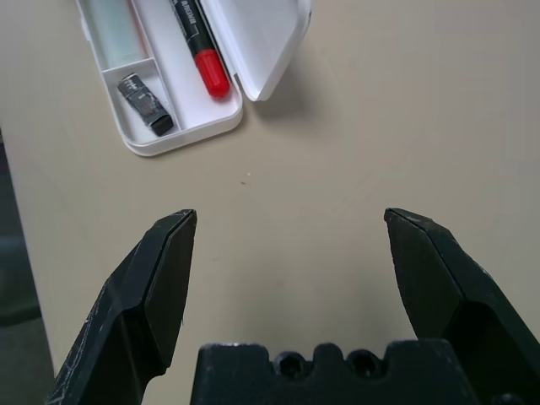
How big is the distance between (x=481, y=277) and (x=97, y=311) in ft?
0.307

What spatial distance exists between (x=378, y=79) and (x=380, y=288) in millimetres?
161

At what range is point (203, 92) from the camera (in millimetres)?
241

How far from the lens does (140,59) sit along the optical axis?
24.0cm

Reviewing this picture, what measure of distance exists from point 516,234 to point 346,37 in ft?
0.654

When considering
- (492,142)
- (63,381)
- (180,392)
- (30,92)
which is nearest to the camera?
(63,381)

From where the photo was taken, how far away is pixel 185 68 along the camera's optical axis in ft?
0.798

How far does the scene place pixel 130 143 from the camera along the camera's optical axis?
222 mm

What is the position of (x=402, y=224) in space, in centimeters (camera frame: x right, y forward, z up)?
(4.6, 11.0, -0.7)

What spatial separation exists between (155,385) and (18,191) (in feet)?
0.500

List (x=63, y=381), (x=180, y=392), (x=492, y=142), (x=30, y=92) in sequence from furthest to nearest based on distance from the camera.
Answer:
(x=492, y=142)
(x=30, y=92)
(x=180, y=392)
(x=63, y=381)

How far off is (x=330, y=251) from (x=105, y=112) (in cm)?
18.6

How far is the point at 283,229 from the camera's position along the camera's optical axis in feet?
0.748

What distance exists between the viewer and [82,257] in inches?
8.30

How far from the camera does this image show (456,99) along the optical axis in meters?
0.264

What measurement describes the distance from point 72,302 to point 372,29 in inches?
11.77

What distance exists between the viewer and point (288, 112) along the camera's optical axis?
0.814 feet

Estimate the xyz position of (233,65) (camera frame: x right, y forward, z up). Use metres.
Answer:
(-0.023, 0.238, 0.098)

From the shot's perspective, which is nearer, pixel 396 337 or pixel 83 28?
pixel 396 337

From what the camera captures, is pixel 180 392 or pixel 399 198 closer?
pixel 180 392

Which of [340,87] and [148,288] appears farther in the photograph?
[340,87]

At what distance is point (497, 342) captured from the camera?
0.237 ft

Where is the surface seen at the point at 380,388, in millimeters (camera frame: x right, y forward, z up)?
(19, 55, -31)
